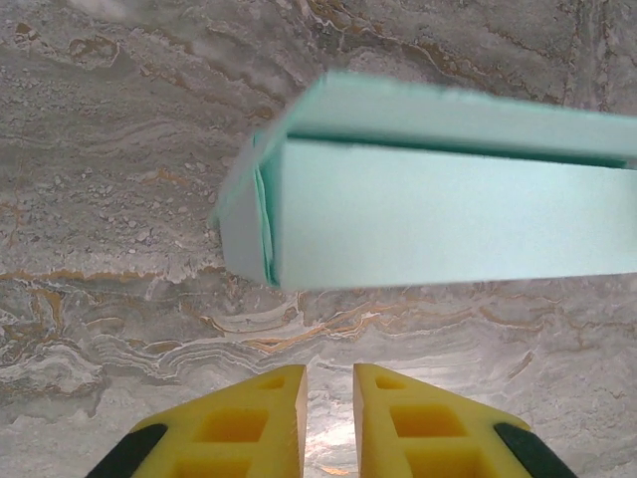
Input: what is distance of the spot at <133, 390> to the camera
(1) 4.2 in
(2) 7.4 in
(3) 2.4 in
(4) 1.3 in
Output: 2
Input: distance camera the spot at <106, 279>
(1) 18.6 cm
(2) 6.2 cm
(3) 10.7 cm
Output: 1
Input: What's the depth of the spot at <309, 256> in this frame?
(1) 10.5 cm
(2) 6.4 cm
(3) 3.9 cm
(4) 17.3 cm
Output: 1
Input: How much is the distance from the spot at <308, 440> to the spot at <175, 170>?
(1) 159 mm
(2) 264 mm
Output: 1
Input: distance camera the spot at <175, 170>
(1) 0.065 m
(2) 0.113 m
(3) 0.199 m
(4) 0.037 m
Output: 3
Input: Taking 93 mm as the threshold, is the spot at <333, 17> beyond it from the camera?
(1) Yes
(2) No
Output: 1
